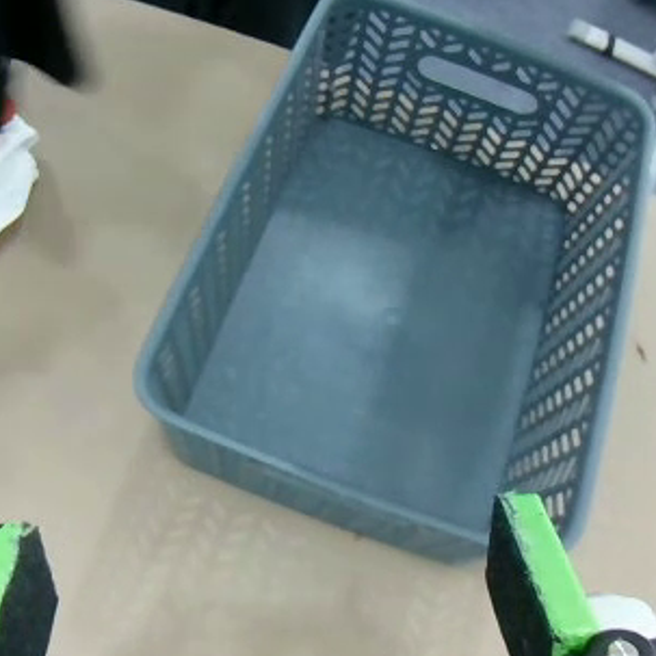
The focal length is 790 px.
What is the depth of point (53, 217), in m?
0.519
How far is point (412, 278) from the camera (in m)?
0.526
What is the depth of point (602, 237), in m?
0.461
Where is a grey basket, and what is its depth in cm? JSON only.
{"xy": [384, 340], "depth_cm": 50.7}
